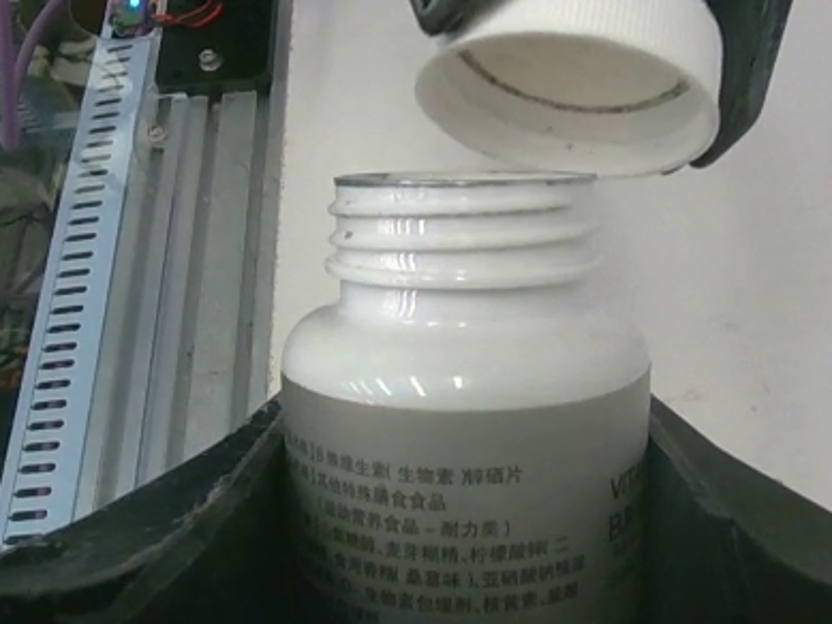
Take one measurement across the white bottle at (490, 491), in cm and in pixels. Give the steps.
Physical size: about 4.6 cm
Edge pixels: (291, 491), (640, 491)
Apparent size = 640 - 291 = 349 px
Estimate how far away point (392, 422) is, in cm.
9.8
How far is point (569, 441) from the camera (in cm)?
10.1
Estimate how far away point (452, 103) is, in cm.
11.3
